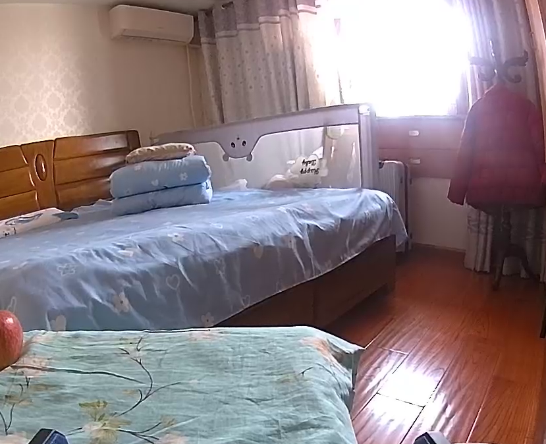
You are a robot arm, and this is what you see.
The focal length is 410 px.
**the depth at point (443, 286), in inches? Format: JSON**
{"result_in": 83.0}

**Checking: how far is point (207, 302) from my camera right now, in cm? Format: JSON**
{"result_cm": 98.1}

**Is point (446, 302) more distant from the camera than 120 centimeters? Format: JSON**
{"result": true}

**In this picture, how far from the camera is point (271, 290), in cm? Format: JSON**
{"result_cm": 118.6}

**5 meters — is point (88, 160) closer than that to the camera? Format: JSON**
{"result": true}

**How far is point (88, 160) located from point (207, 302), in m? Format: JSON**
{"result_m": 2.342}

